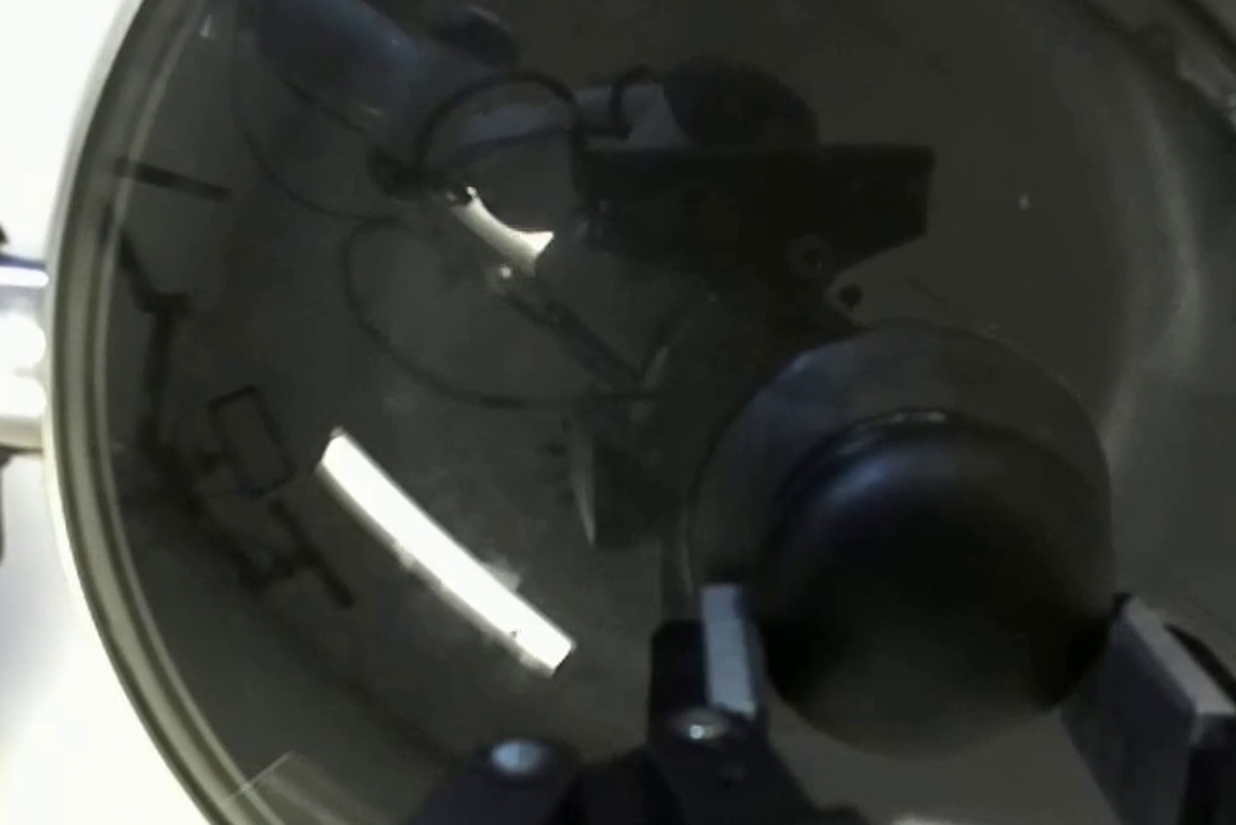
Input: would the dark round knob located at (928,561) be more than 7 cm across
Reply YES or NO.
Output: NO
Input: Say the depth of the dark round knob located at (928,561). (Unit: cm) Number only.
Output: 14.7
